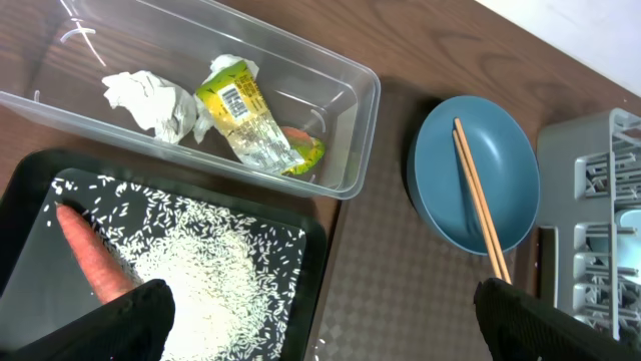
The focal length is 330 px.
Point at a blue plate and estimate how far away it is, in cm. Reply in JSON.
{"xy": [504, 156], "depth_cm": 46.0}
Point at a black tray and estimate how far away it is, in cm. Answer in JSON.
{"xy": [45, 163], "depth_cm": 29.2}
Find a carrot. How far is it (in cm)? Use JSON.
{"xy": [110, 282], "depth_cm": 27.7}
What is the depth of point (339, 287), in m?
0.370
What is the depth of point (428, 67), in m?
0.470
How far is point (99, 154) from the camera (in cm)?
31.2
